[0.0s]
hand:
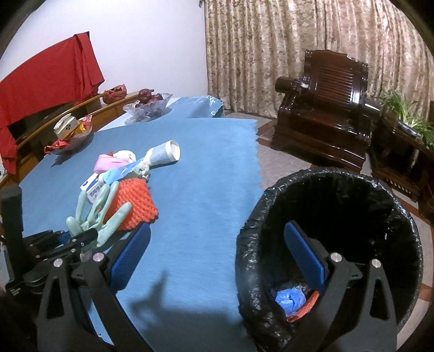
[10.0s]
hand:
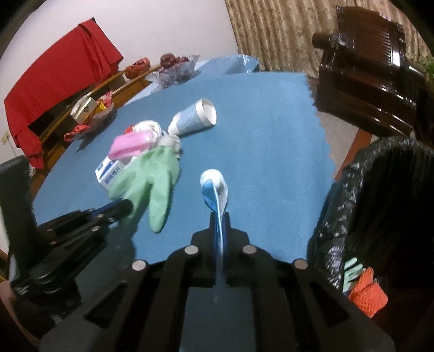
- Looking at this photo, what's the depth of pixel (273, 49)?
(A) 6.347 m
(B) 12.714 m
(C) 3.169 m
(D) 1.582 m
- (D) 1.582 m
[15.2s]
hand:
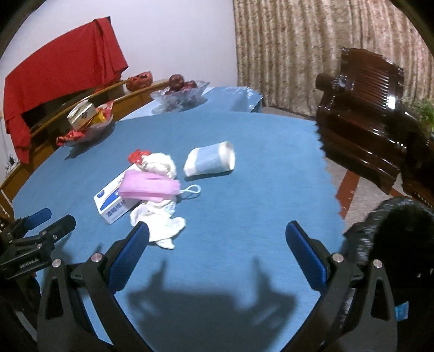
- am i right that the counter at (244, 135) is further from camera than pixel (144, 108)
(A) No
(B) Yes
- (A) No
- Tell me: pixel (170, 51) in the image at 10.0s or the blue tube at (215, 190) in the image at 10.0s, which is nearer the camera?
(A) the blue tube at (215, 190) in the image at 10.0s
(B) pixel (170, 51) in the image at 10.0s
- (A) the blue tube at (215, 190) in the image at 10.0s
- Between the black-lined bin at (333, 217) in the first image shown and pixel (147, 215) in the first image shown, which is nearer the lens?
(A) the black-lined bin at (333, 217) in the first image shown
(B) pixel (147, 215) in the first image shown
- (B) pixel (147, 215) in the first image shown
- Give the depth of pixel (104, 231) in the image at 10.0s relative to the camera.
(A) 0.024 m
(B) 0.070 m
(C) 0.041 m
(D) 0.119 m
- (D) 0.119 m
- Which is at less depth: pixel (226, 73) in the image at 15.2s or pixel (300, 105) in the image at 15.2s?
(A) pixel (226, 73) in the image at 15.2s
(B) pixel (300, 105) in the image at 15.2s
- (B) pixel (300, 105) in the image at 15.2s
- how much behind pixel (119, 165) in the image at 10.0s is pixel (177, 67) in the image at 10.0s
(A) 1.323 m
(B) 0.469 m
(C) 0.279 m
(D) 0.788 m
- (C) 0.279 m
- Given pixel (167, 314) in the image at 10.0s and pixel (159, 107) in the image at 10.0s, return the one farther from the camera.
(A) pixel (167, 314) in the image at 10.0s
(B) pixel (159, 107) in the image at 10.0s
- (B) pixel (159, 107) in the image at 10.0s
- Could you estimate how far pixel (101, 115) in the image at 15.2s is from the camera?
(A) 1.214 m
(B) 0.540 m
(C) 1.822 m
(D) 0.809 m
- (B) 0.540 m
